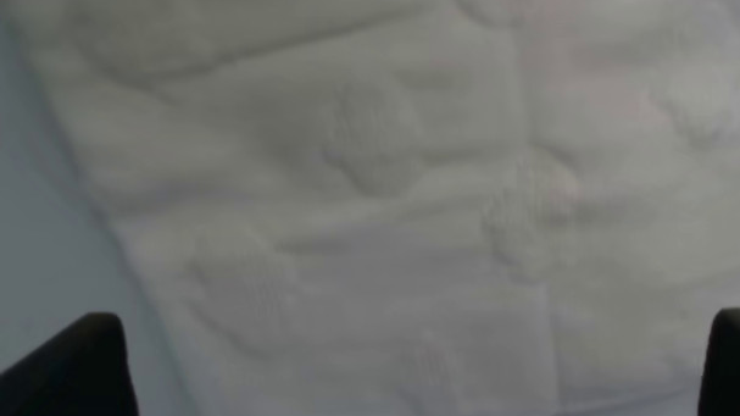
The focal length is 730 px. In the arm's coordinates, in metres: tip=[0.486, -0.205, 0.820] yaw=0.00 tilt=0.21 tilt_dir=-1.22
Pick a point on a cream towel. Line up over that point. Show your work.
Cream towel: pixel (390, 129)
Going straight down, the gripper lands at: (382, 88)
Error right in the image ≈ 0.002 m
Error up in the image ≈ -0.012 m
Image right, in the arm's axes = (cos(yaw), sin(yaw)) = (cos(0.00), sin(0.00)) = (1.000, 0.000)
Image up, in the arm's axes = (-sin(yaw), cos(yaw)) = (0.000, 1.000)
Move = error right × image right + error up × image up = 0.002 × (1.000, 0.000) + (-0.012) × (0.000, 1.000) = (0.002, -0.012) m
Goal = tip + move = (0.486, -0.205) + (0.002, -0.012) = (0.488, -0.217) m
Distance to move = √(0.002² + (-0.012)²) = 0.012 m
Lined up to begin with (within 0.02 m)? 0.012 < 0.02, so yes
